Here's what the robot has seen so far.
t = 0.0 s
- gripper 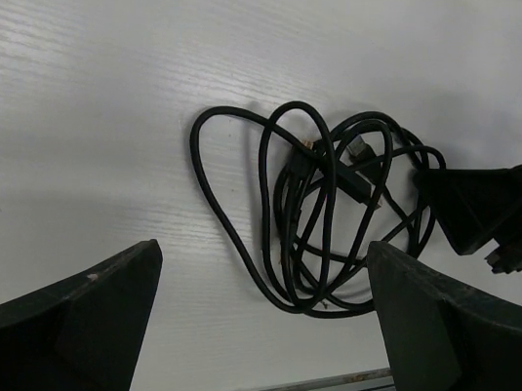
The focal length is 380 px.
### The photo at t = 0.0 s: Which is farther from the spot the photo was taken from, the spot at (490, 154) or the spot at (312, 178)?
The spot at (490, 154)

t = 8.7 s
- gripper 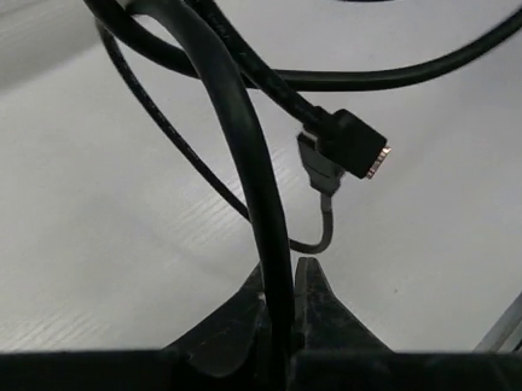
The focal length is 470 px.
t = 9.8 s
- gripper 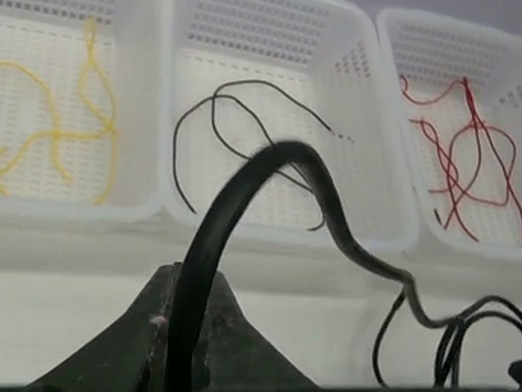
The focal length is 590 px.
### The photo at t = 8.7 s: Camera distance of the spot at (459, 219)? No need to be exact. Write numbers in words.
Thirty-eight centimetres

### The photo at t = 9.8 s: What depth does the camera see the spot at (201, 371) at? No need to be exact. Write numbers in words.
Eight centimetres

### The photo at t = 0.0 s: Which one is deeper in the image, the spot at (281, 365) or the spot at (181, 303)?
The spot at (281, 365)

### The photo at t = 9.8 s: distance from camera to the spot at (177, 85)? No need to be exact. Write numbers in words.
Seventy-one centimetres

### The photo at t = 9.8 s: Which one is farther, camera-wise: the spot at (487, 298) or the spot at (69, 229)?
The spot at (487, 298)

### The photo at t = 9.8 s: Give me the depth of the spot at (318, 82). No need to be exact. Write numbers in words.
Seventy-nine centimetres

